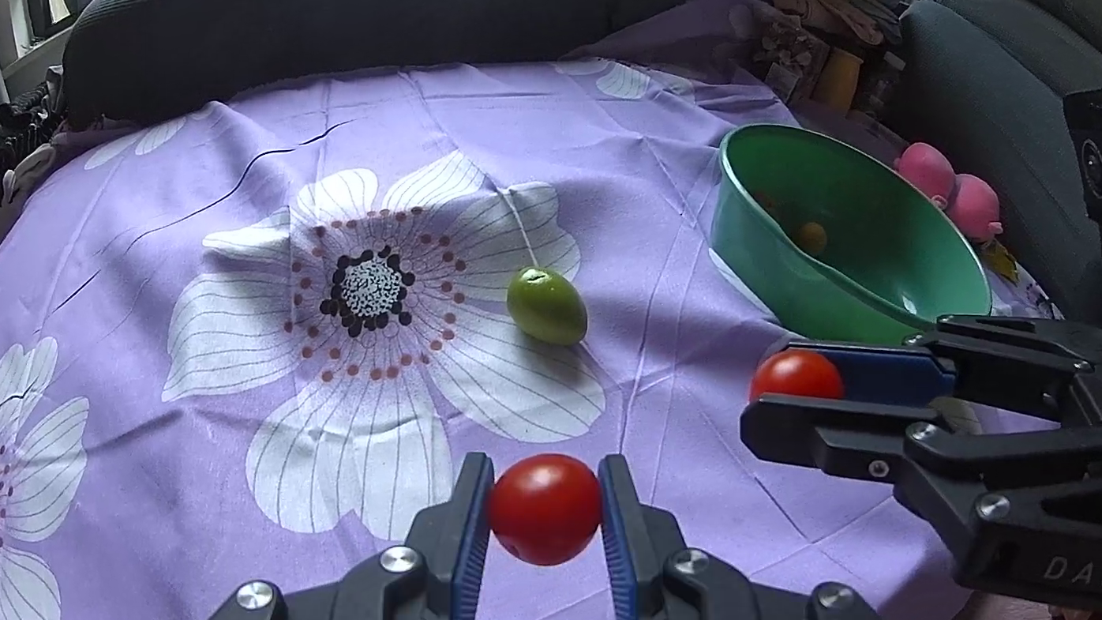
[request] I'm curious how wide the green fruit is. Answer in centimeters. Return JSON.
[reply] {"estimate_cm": 4.5}
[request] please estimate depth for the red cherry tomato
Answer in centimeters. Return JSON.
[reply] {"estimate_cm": 10.1}
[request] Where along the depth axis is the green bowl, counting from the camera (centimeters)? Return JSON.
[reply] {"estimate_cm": 18.6}
